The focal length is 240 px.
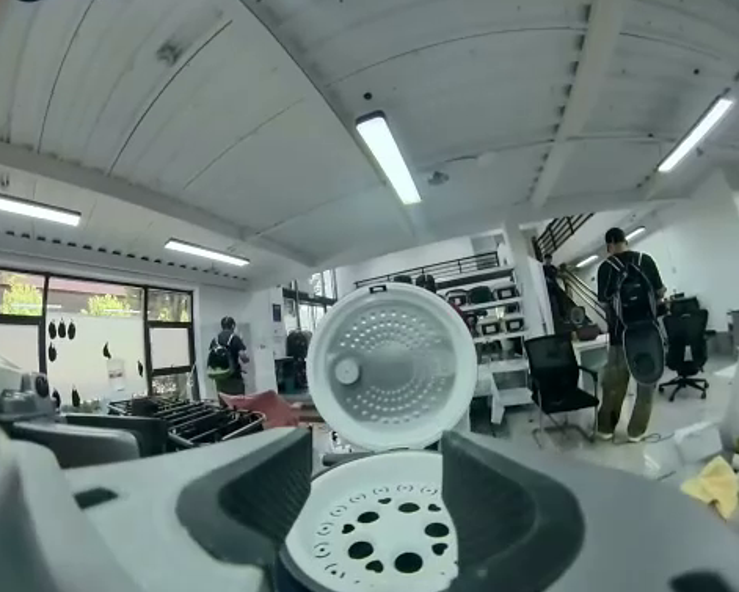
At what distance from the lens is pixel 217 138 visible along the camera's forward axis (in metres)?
1.553

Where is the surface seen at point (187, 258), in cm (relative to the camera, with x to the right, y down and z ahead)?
(-301.9, -68.1, 340.3)

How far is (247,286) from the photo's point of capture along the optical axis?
4.889 m

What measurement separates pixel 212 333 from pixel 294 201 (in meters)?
3.027

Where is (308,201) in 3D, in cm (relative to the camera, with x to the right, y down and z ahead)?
(-71.5, -111.3, 267.9)

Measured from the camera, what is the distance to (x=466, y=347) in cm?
33.9

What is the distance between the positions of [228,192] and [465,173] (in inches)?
102.95

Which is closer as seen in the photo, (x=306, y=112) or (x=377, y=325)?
(x=377, y=325)

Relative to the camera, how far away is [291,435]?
0.283 ft

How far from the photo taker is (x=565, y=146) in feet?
6.004

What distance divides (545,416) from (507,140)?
2.992 meters

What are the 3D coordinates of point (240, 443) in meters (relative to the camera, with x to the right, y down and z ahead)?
(-0.045, 0.050, 0.067)

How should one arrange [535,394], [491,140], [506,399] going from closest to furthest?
[535,394] < [491,140] < [506,399]

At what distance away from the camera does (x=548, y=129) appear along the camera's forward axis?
1.777m

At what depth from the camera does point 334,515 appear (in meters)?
0.214

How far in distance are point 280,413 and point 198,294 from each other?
10.589ft

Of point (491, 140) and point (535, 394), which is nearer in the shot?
point (535, 394)

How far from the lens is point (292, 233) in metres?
3.358

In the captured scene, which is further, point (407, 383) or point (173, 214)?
point (173, 214)

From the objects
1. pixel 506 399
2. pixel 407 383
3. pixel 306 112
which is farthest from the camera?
pixel 506 399

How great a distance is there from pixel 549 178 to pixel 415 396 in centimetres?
340.7

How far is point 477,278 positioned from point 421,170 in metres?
1.584

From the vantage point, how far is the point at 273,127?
1.611 meters
